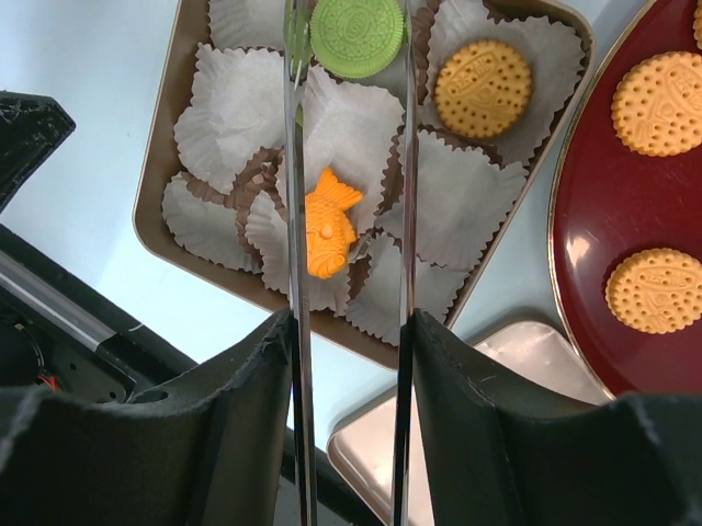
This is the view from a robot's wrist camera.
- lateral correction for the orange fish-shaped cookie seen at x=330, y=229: left
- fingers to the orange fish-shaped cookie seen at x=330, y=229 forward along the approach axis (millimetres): 89
